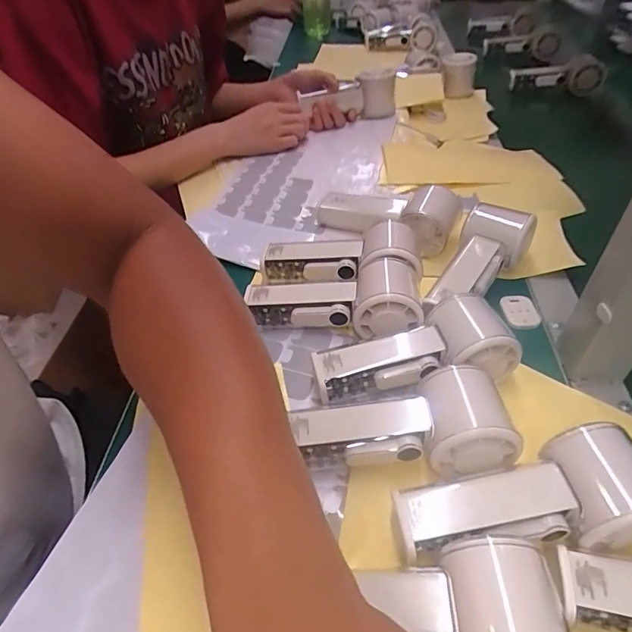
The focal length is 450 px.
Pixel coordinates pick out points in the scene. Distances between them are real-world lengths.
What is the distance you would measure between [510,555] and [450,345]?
0.152 m

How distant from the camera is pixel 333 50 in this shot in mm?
915

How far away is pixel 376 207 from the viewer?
487 millimetres

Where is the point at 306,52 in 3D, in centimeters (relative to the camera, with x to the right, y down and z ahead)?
(-2.1, -59.3, 102.0)

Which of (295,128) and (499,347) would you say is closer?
(499,347)

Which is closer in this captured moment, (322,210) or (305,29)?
(322,210)

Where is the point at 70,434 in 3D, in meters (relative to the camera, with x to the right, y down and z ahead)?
(-0.244, 0.118, 0.451)

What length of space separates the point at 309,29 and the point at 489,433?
3.348 feet

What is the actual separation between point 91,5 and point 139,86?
93mm

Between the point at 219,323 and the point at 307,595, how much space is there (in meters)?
0.134

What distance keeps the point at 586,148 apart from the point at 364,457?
1064 millimetres

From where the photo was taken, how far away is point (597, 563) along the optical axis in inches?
9.62

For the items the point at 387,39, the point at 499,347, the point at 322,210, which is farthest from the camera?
the point at 387,39

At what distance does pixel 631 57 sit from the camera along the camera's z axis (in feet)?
2.905

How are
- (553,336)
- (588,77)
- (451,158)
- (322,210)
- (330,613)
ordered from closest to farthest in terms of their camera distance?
1. (330,613)
2. (553,336)
3. (322,210)
4. (451,158)
5. (588,77)

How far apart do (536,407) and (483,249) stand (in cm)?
15.7

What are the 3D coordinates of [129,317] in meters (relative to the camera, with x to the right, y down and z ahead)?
(-0.104, 0.001, 0.253)

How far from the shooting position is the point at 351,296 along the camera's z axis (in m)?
0.387

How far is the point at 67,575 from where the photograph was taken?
27.5cm

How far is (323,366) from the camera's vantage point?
341 mm

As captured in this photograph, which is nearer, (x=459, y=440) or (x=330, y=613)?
(x=330, y=613)

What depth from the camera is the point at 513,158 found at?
61.2 cm

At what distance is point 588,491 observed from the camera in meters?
0.254
